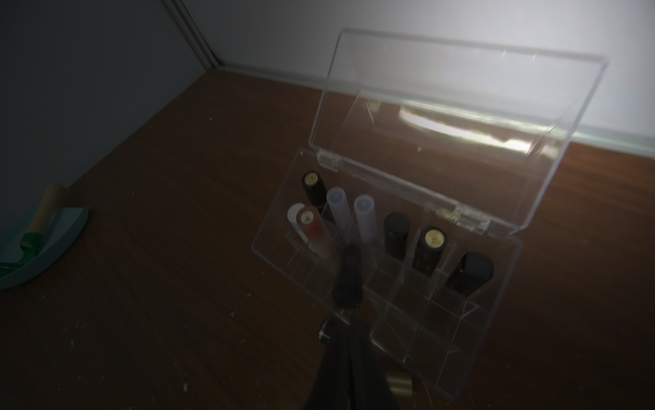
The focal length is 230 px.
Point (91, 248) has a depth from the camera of 34.6 cm.
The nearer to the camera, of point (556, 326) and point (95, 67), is point (556, 326).
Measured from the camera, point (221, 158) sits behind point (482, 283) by 23.5 cm.
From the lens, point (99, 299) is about 29.6 cm away.
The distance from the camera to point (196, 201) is 36.0 cm.
